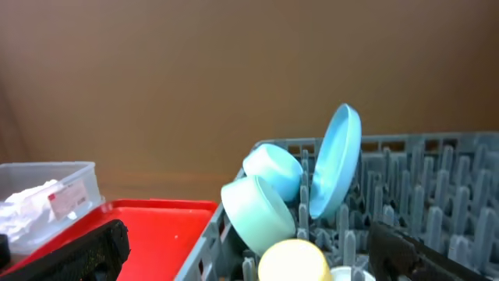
How far ahead of your fingertips is the yellow cup, counting only the way the gripper faces in cm? Answer: Still 7.7 cm.
For the yellow cup, what's the left/right correction for the gripper in cm? Answer: Close to 3.8 cm right.
Relative to the claw's center line in the wrist camera, how far up or down is the yellow cup in cm? Answer: 10.7 cm down in the wrist view.
